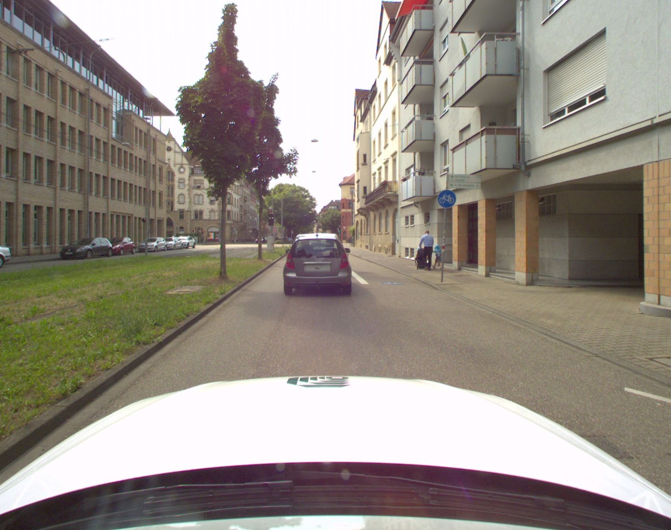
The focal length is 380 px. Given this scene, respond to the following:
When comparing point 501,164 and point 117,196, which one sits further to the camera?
point 117,196

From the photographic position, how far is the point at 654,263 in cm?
738

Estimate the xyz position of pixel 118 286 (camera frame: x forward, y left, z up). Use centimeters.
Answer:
(1055, 629, -61)

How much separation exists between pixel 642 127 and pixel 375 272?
10294 mm

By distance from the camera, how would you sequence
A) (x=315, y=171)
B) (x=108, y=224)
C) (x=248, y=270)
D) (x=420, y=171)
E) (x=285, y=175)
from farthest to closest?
(x=315, y=171), (x=108, y=224), (x=285, y=175), (x=420, y=171), (x=248, y=270)

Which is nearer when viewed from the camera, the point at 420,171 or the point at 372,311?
the point at 372,311

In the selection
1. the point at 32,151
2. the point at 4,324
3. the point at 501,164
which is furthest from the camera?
the point at 32,151

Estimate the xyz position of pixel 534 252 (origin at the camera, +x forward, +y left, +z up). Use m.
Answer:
(11.52, -5.85, 0.40)

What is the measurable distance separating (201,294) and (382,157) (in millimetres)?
27373

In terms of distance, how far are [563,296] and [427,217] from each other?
12.5 meters

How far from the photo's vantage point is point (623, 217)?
11707 millimetres

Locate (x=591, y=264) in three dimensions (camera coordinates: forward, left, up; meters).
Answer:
(11.72, -7.58, 0.07)

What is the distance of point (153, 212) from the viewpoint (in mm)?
45368

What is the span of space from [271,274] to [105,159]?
29.2 meters

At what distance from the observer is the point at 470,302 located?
9.36m

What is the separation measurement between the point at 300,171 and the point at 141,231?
1186 inches

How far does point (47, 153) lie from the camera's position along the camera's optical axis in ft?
86.3

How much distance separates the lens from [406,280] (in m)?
13.5

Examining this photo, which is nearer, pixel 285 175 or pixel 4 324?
pixel 4 324

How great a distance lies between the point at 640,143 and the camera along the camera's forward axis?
7.50 m

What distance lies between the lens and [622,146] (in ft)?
25.9

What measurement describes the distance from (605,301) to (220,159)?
38.0 feet

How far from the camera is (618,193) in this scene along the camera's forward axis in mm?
11595
